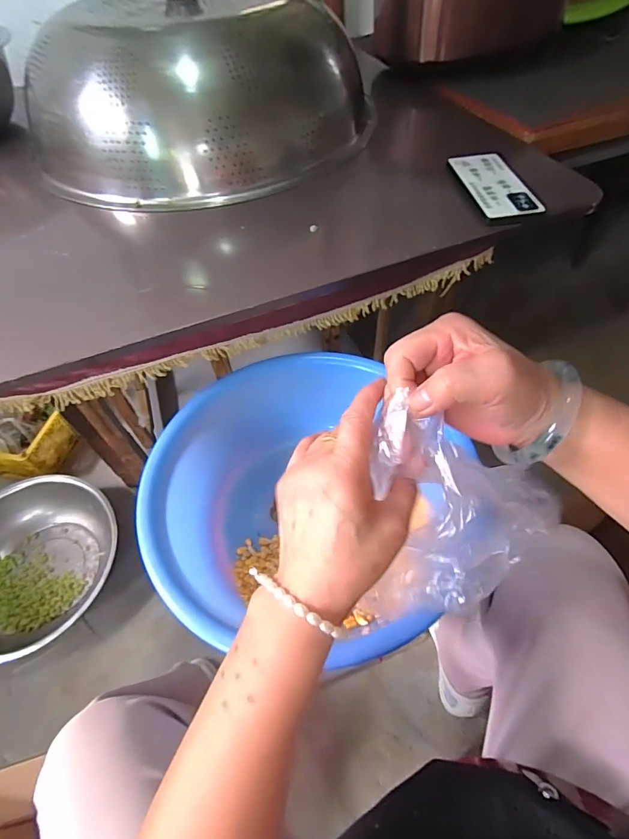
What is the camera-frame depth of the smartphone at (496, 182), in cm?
54.9
